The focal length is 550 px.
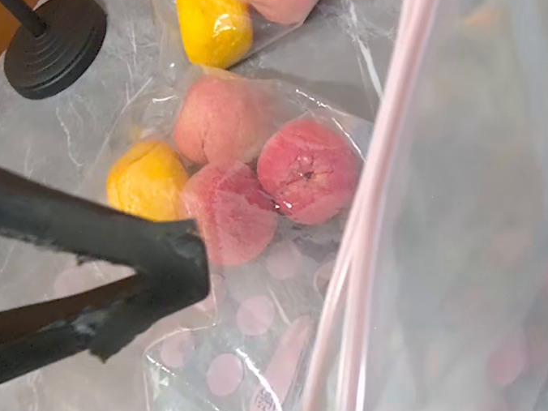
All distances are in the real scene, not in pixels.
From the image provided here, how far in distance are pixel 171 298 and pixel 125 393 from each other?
27.7 cm

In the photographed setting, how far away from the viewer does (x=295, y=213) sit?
0.340 metres

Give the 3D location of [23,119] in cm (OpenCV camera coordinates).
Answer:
(-23.9, -7.3, 56.7)

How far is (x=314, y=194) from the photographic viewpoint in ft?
1.090

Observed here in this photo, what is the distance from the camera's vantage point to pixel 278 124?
37.5 cm

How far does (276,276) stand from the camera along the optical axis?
36.4cm

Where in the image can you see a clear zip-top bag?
[482,144]

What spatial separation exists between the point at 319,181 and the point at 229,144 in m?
0.074

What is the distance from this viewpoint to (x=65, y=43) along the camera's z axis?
0.569 m

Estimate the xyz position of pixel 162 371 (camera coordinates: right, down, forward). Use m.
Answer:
(-0.074, 0.106, 0.365)

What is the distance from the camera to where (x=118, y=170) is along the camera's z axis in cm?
38.7

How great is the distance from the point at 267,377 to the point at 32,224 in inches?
9.66

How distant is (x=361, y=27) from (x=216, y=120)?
0.471ft

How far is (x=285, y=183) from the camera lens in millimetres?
335

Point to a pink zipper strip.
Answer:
(397,100)

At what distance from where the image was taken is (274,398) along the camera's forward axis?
12.70 inches
